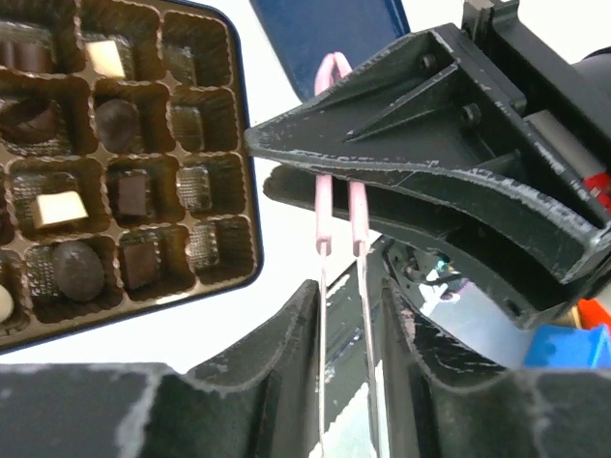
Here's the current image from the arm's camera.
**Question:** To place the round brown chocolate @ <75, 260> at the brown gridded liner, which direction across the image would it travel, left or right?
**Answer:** Right

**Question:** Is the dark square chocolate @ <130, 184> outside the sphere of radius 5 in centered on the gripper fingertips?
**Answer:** Yes

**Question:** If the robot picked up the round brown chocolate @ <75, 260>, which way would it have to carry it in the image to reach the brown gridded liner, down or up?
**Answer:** Up

